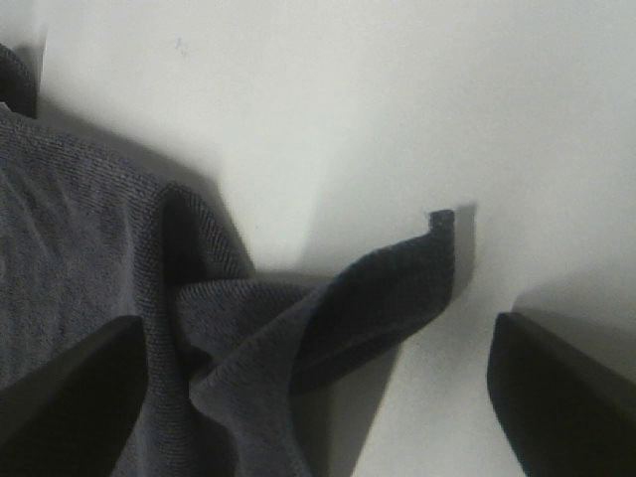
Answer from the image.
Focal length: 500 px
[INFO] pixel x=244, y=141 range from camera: 15 centimetres.
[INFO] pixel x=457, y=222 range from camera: 12 centimetres.
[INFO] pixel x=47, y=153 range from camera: 18 centimetres.
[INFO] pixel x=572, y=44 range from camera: 11 centimetres.
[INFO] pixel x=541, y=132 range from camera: 11 centimetres.
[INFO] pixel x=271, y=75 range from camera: 14 centimetres.
